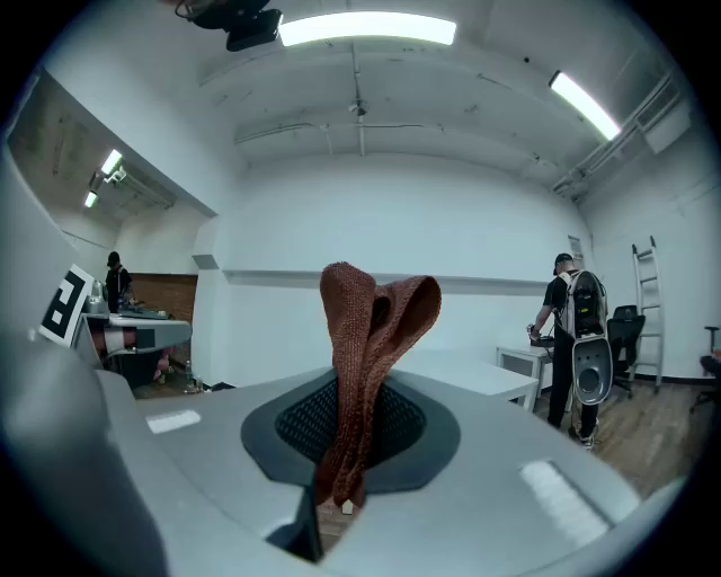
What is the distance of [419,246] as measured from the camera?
5.169ft

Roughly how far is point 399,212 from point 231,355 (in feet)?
7.932

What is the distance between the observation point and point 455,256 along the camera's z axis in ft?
5.075

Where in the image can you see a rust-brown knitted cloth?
(364, 339)

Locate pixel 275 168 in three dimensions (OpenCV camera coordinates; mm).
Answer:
(-1107, -1508, 1829)

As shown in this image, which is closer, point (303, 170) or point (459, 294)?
point (459, 294)

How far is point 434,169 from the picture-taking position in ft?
5.685

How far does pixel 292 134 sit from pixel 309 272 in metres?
1.645

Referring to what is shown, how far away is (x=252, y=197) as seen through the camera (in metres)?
1.765

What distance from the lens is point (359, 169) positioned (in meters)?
1.758

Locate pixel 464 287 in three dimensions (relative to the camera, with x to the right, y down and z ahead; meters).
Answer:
(1.068, 0.038, 1.587)

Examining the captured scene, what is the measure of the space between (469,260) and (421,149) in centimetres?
147.7

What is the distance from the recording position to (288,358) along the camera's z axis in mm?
1547

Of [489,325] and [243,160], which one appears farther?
[243,160]

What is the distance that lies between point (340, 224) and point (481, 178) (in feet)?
6.253

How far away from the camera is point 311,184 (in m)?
1.749

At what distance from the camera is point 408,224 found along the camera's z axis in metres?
1.618
